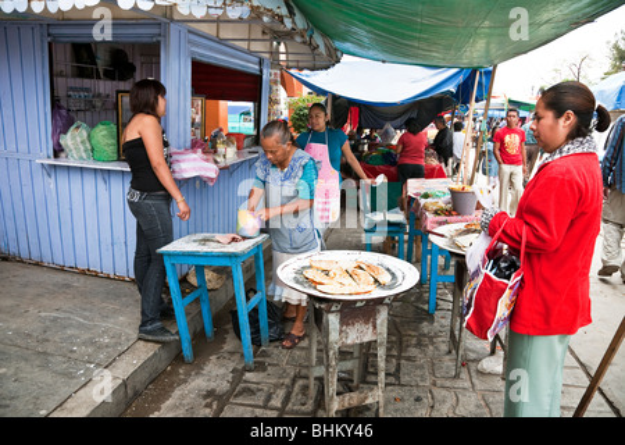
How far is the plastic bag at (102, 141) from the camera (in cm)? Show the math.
Endpoints: (103, 120), (103, 162)
True size ≈ 38.4 cm
Size in pixels = 162 - 120 = 42 px
Focal length ≈ 450 px
Depth = focal length * true size / size in pixels = 450 * 38.4 / 42 = 411.4 cm
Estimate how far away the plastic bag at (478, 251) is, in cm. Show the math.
Endpoints: (484, 232), (469, 275)
True size ≈ 23.1 cm
Size in pixels = sqrt((484 - 469)^2 + (275 - 232)^2) = 46 px
Depth = focal length * true size / size in pixels = 450 * 23.1 / 46 = 226.0 cm
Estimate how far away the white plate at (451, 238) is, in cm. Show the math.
Endpoints: (428, 237), (480, 233)
True size ≈ 40.1 cm
Size in pixels = sqrt((480 - 428)^2 + (237 - 233)^2) = 52 px
Depth = focal length * true size / size in pixels = 450 * 40.1 / 52 = 347.0 cm
